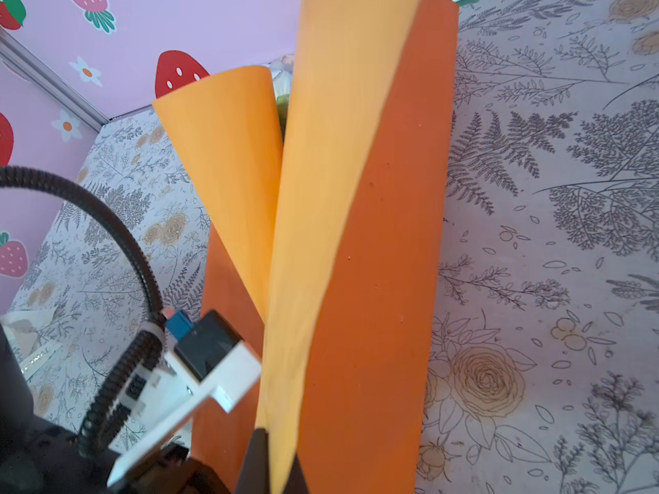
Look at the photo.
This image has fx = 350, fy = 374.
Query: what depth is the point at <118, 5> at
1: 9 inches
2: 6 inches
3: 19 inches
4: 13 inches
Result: 3: 19 inches
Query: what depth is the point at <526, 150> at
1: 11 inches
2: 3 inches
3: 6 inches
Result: 1: 11 inches
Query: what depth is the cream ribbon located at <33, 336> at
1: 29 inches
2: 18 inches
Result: 2: 18 inches
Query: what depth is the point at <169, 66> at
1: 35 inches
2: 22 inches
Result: 2: 22 inches
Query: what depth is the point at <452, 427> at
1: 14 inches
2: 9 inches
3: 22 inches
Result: 2: 9 inches
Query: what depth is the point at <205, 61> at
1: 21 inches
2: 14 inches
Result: 1: 21 inches
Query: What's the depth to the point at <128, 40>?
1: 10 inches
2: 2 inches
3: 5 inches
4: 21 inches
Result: 4: 21 inches
